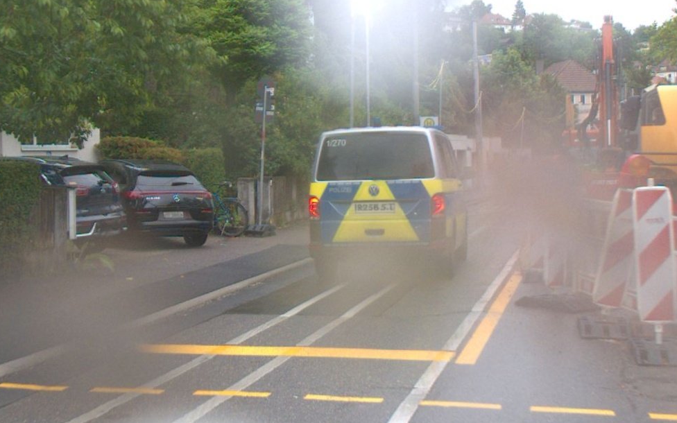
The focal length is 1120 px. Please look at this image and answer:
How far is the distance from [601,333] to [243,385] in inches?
136

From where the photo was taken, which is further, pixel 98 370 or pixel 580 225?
pixel 580 225

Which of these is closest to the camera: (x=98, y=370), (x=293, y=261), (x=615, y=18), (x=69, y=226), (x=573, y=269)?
(x=98, y=370)

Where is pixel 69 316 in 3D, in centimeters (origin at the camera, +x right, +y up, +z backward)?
(-271, -101, -1121)

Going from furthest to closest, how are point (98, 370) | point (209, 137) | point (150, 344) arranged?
point (209, 137) → point (150, 344) → point (98, 370)

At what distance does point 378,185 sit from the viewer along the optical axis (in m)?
13.9

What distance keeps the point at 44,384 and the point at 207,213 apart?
11296mm

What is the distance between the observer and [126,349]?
9.57m

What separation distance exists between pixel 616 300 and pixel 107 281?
673 centimetres

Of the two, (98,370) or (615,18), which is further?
(615,18)

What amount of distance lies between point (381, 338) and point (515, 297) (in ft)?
10.2

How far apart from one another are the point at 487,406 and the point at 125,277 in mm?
8380

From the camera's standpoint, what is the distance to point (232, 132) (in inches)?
988

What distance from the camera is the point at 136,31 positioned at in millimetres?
13008

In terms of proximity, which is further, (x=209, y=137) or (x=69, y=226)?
(x=209, y=137)

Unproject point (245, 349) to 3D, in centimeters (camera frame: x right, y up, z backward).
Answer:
(-79, -110, -947)

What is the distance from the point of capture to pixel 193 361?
8898 millimetres

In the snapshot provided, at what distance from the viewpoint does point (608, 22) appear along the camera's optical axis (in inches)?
804

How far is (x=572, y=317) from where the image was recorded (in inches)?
443

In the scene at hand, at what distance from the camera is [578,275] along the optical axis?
40.2 feet

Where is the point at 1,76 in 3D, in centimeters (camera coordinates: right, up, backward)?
(-371, 141, -1213)

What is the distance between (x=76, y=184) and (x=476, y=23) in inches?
2284

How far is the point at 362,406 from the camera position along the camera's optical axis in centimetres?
711
